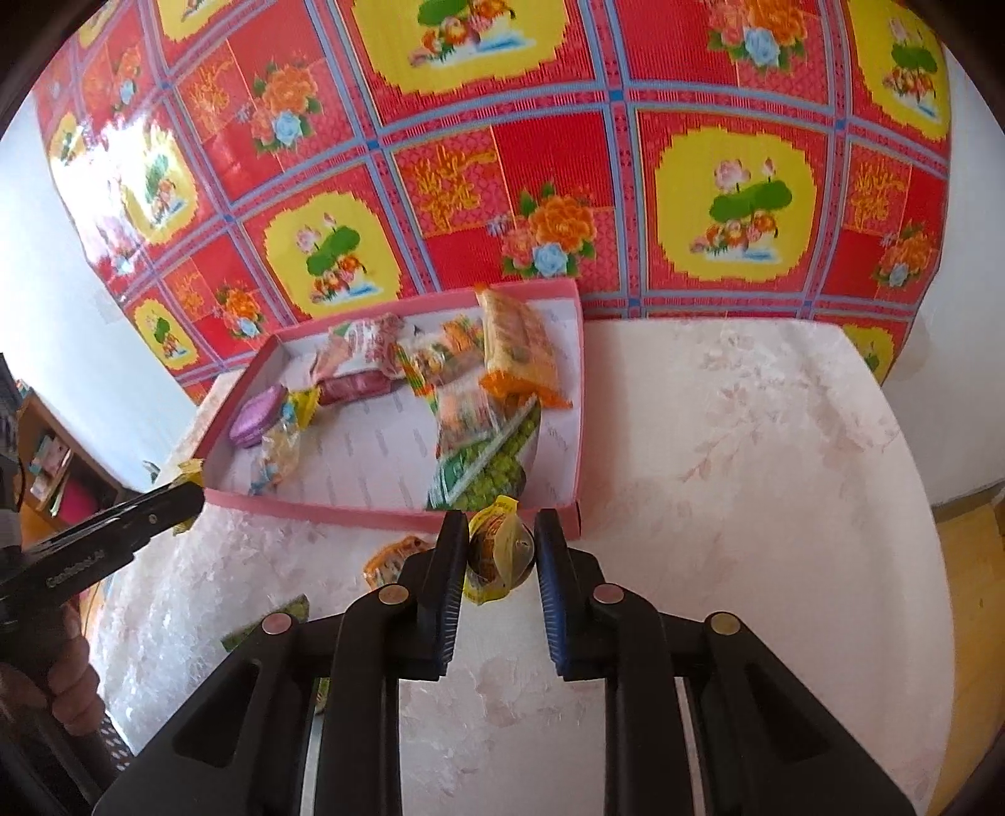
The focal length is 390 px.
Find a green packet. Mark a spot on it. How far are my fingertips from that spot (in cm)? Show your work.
Where the fingertips would meet: pixel (506, 527), depth ≈ 12.9 cm
Green packet: pixel (490, 469), depth ≈ 14.7 cm
Ahead = object depth - fingertip depth = 14.7 - 12.9 = 1.8 cm
Right of the fingertips ≈ -0.6 cm
Down from the fingertips ≈ -1.8 cm
Distance = √(ahead² + right² + down²) = √(1.8² + (-0.6)² + (-1.8)²) = 2.6 cm
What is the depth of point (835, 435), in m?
0.153
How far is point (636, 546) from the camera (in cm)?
15.6
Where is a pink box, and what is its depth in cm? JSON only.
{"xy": [368, 463], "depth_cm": 22.1}
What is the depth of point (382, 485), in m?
0.208
